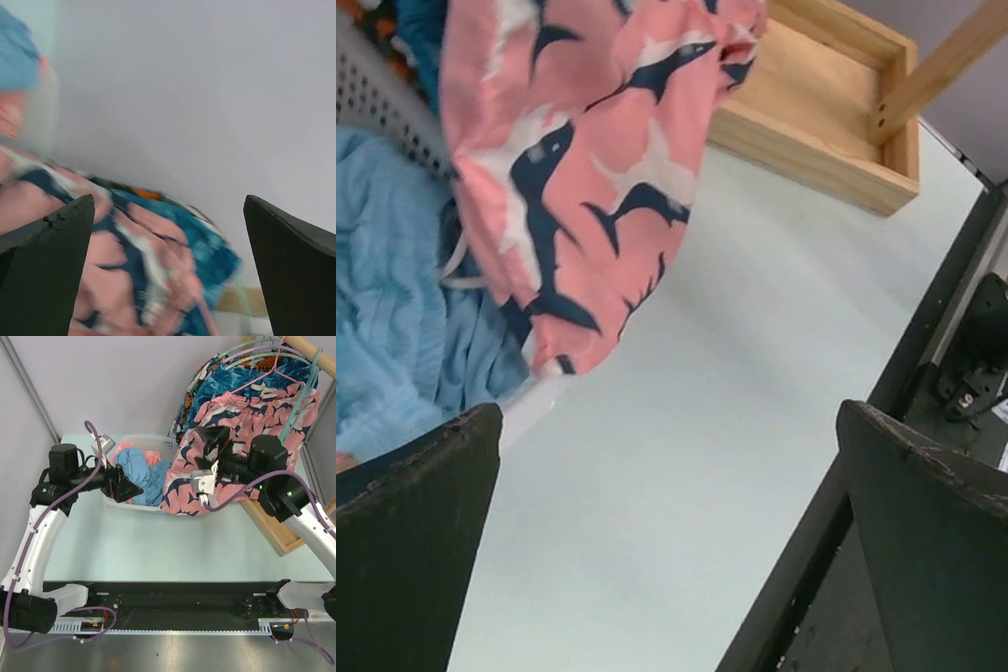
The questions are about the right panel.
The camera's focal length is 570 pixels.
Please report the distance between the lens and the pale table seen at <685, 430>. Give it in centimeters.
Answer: Approx. 47.8 cm
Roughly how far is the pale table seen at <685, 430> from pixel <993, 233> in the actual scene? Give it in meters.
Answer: Approx. 0.509 m
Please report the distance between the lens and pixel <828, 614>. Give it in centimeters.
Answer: Approx. 46.8 cm
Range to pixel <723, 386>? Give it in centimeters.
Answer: Approx. 50.5 cm
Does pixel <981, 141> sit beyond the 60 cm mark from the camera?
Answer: Yes
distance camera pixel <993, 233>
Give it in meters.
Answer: Approx. 0.720 m
